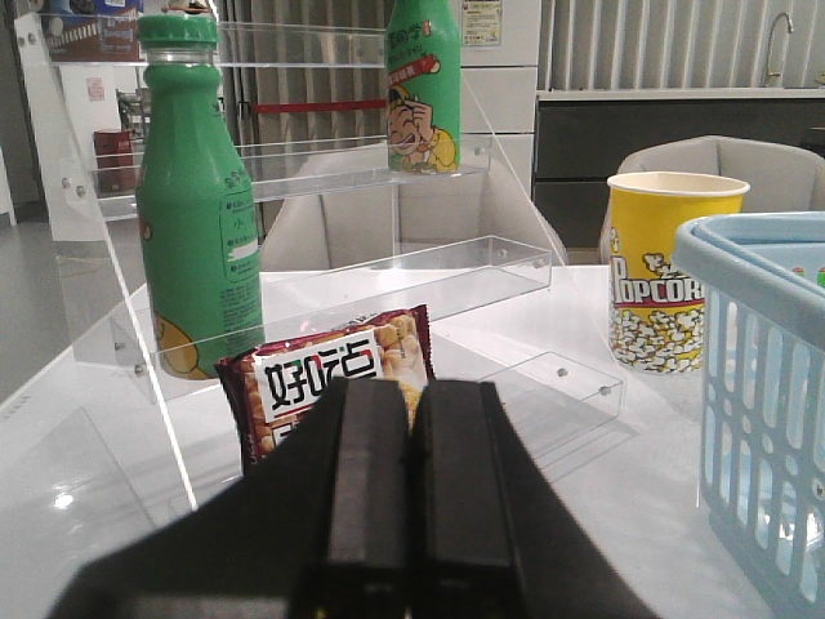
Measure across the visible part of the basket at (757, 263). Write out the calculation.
True span ≈ 21.1 cm
Edges: (748, 214), (748, 575)
Span in pixels = 575 - 214 = 361 px
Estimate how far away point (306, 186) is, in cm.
48.5
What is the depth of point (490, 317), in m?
0.75
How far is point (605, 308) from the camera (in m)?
0.77
